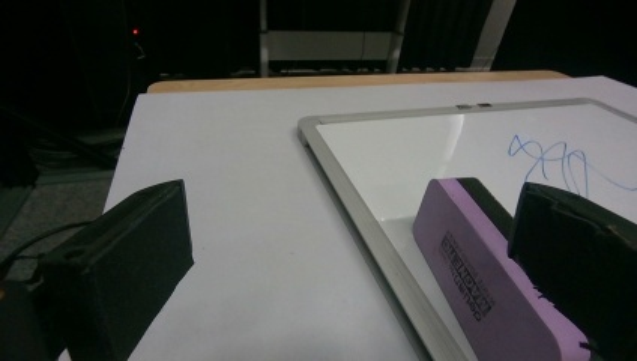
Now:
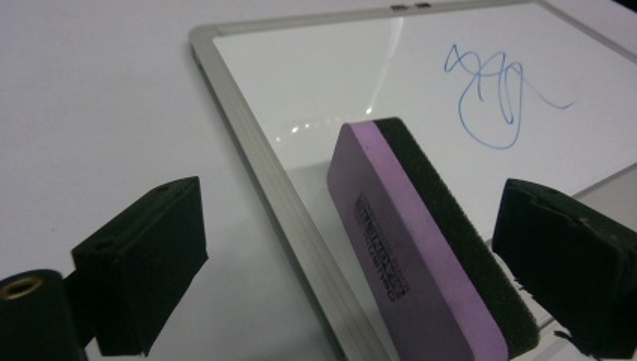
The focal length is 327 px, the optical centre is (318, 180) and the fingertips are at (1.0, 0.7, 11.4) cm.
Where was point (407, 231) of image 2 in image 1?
[491, 252]
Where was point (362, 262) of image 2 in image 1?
[447, 295]
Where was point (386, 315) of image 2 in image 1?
[472, 335]
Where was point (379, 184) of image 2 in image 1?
[464, 219]
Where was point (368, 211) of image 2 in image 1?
[454, 245]
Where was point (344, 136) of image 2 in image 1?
[432, 188]
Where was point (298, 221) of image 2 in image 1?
[390, 259]
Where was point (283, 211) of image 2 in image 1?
[377, 250]
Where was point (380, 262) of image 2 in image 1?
[466, 287]
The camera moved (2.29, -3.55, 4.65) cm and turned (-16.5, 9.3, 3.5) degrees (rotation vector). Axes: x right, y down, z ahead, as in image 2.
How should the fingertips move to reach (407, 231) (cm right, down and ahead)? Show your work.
Same point in image 1: (491, 252)
Lens distortion: small
With the camera's turn undone = (491, 252) rotated by (16.5, -9.3, -3.5) degrees = (427, 147)
Disparity in y = 147 - 231 = -84 px
Pixels from centre = 147 - 180 = -33 px
Depth = (focal length · move down - pixels from centre · move ahead) / disparity = (327 · (-3.55) - (-33) · 4.65) / (-84) = (-1160.85 - (-153.45)) / (-84) = -1007.4 / (-84) = 12.0 cm
Right of the camera = (x - centre x) · depth / focal length = (407 - 318) · 12.0 / 327 = 3.3 cm
Down from the camera = (y - centre y) · depth / focal length = (231 - 180) · 12.0 / 327 = 1.9 cm
Offset = (right, down, depth) - fingertips = (3.3, 1.9, 12.0) - (1.0, 0.7, 11.4) = (2.3, 1.2, 0.6) cm
Between the fingers? maybe
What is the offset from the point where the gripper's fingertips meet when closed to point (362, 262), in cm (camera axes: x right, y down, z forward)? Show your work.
Same point in image 1: (447, 295)
Lens distortion: small
With the camera's turn undone = (447, 295) rotated by (16.5, -9.3, -3.5) degrees = (387, 188)
Disparity in y = 188 - 262 = -74 px
Pixels from centre = 188 - 180 = 8 px
Depth = (focal length · move down - pixels from centre · move ahead) / disparity = (327 · (-3.55) - 8 · 4.65) / (-74) = (-1160.85 - 37.2) / (-74) = -1198.05 / (-74) = 16.2 cm
Right of the camera = (x - centre x) · depth / focal length = (362 - 318) · 16.2 / 327 = 2.2 cm
Down from the camera = (y - centre y) · depth / focal length = (262 - 180) · 16.2 / 327 = 4.1 cm
Offset = (right, down, depth) - fingertips = (2.2, 4.1, 16.2) - (1.0, 0.7, 11.4) = (1.2, 3.4, 4.8) cm
Between the fingers? no
